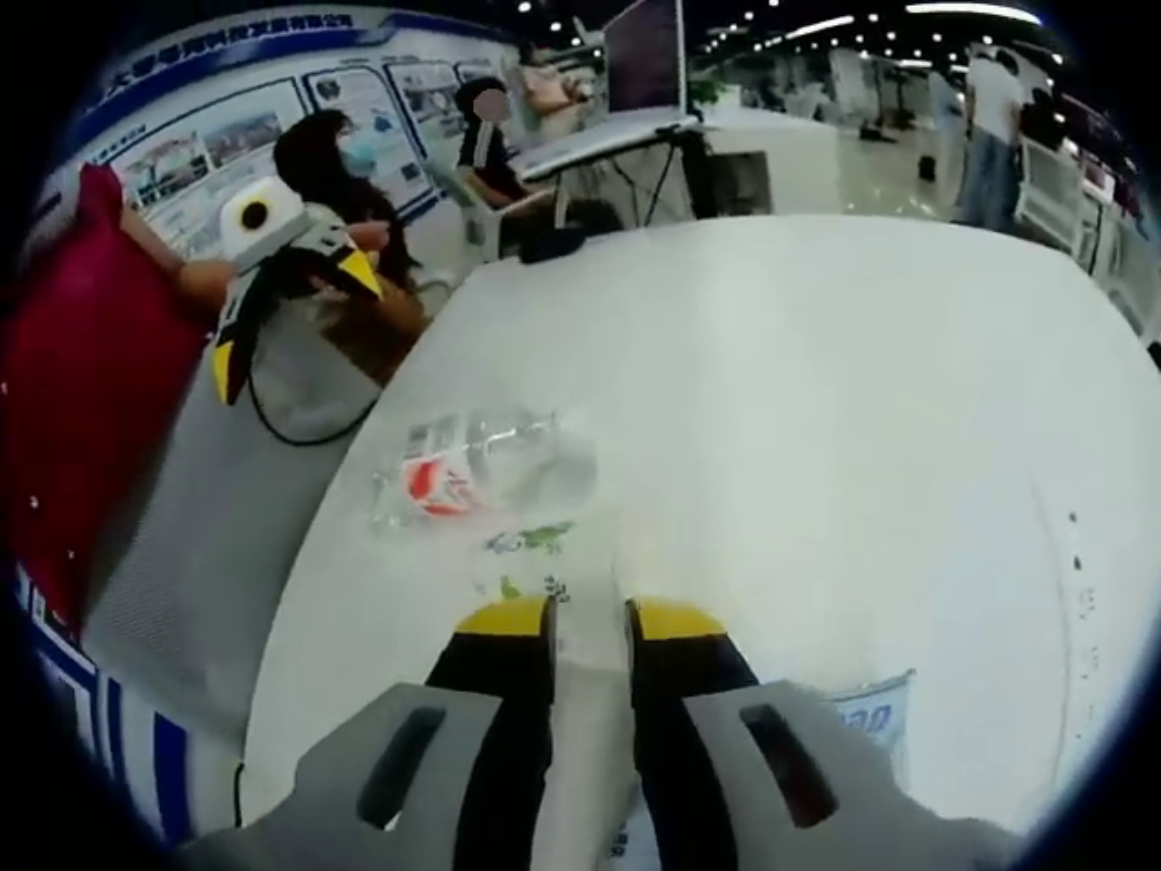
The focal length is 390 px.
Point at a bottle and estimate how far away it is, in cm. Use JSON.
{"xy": [465, 463], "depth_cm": 20.3}
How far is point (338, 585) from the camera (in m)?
0.227
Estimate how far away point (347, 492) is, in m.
0.294
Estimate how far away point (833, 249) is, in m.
0.338
